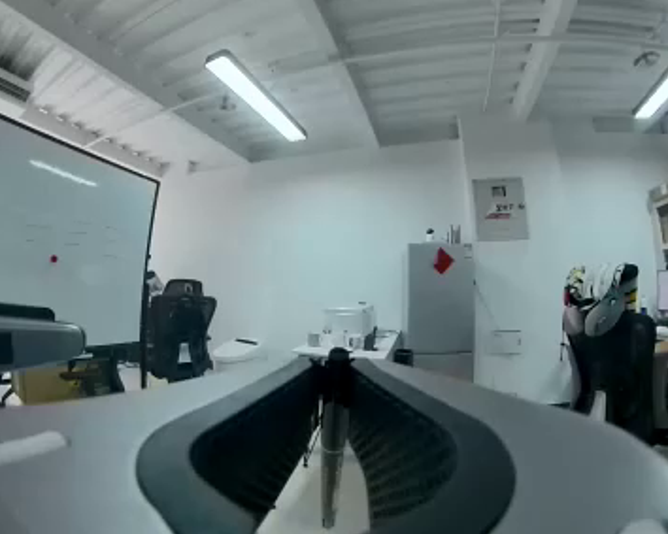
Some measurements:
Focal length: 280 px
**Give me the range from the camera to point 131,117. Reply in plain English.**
It's about 2.5 m away.

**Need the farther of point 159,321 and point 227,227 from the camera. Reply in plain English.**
The farther one is point 227,227.

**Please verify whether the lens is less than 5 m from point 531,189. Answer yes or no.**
yes

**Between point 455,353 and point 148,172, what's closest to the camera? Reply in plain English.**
Closer: point 455,353

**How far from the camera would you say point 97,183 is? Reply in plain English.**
About 1.0 m from the camera.

